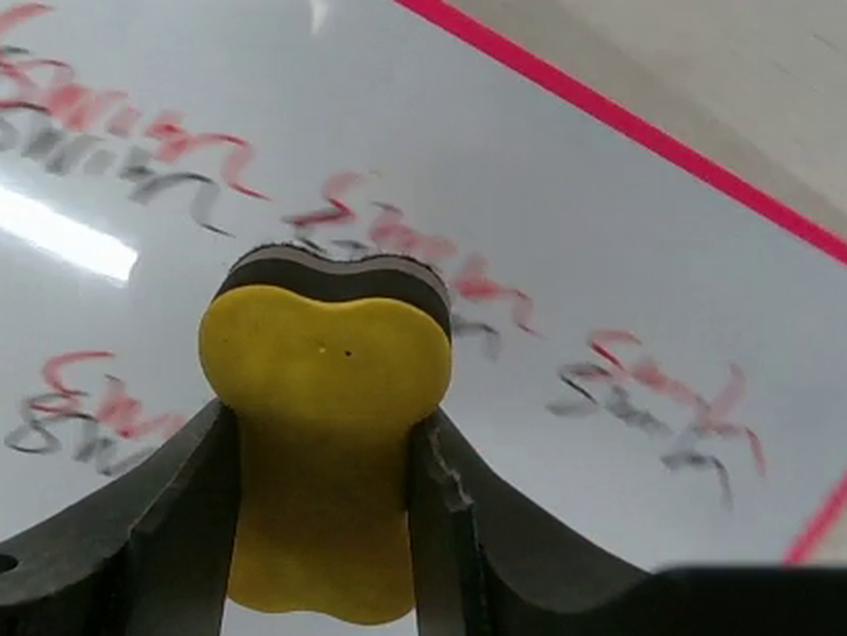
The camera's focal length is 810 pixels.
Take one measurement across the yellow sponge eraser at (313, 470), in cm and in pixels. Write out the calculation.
Actual span ≈ 6.4 cm
Endpoints: (300, 611), (333, 262)
Span in the image = sqrt((333 - 300)^2 + (611 - 262)^2) = 351 px
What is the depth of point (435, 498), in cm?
10.1
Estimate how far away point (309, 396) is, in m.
0.130
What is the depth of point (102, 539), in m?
0.085
